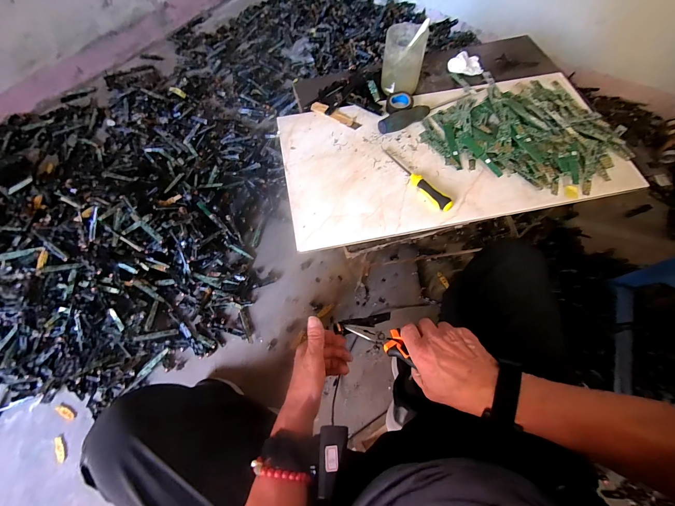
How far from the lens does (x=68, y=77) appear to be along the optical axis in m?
1.089

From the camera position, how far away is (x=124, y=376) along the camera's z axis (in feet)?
2.468

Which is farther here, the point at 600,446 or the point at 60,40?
the point at 60,40

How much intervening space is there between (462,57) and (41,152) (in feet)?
4.393

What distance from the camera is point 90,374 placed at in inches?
29.30

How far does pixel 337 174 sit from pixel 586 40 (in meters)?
1.039

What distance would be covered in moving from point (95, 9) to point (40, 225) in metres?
0.851

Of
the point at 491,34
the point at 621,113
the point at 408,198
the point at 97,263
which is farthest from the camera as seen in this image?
the point at 491,34

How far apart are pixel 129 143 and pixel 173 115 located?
18.3 centimetres

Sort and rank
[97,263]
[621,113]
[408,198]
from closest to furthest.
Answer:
[408,198] → [97,263] → [621,113]

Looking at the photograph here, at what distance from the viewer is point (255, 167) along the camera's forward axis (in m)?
1.007

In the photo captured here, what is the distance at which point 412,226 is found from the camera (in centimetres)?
47.0

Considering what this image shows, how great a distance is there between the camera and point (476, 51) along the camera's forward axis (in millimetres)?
662

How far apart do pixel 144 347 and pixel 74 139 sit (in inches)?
32.34

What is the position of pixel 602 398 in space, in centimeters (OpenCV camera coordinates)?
(24.4, 13.4, 27.1)

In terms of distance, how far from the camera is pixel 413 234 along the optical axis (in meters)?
0.478

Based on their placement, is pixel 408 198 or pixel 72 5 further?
pixel 72 5

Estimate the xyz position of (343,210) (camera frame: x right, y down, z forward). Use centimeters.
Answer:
(1.0, -6.8, 47.4)

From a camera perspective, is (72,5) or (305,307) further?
(72,5)

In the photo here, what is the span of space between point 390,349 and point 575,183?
404 mm

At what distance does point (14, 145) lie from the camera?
999mm

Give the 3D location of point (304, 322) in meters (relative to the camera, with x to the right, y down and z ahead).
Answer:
(-0.094, 0.195, 0.832)

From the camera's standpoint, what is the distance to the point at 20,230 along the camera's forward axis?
747 mm
